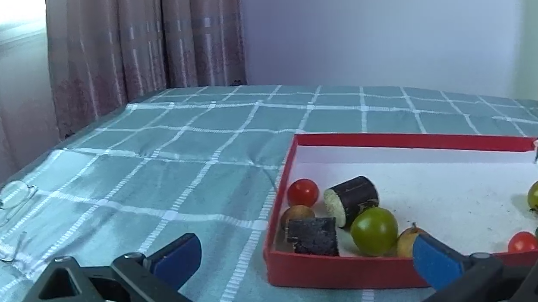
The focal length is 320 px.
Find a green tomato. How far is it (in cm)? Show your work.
Pixel: (375, 228)
Edges: (355, 244), (394, 218)
Span in the image = √((394 − 355)² + (244 − 218)²) = 47 px
Physical span ≈ 3.2 cm
Distance = focal length × physical span ÷ span in the image = 320 × 3.2 ÷ 47 = 21.8 cm
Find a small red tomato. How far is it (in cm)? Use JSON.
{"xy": [523, 242], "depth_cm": 18.9}
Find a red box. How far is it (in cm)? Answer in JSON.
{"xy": [466, 185], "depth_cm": 29.8}
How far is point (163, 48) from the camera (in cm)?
93.6
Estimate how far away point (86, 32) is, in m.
0.703
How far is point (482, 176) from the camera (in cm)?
31.1
